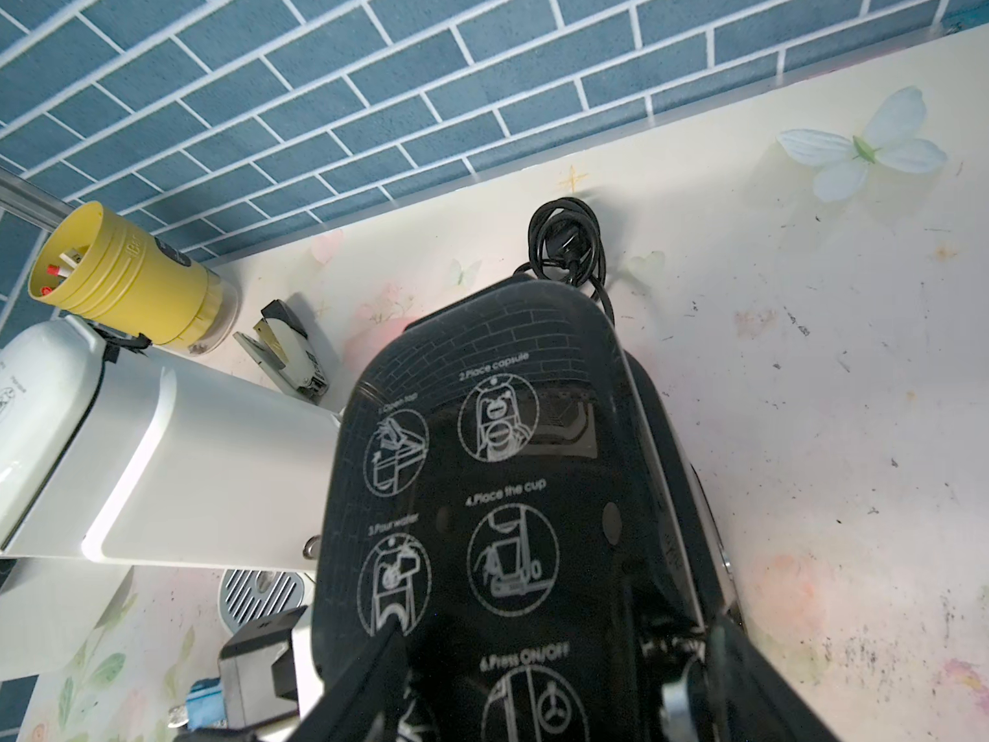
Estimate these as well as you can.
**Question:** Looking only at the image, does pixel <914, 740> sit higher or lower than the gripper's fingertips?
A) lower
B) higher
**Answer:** A

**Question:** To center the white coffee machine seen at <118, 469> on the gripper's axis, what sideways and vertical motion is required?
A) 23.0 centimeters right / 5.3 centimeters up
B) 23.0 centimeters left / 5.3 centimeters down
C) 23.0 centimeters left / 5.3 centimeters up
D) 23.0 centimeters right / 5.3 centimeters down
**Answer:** B

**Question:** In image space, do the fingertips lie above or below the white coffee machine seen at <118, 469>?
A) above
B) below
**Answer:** B

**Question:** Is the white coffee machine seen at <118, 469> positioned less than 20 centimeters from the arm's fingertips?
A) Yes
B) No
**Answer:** B

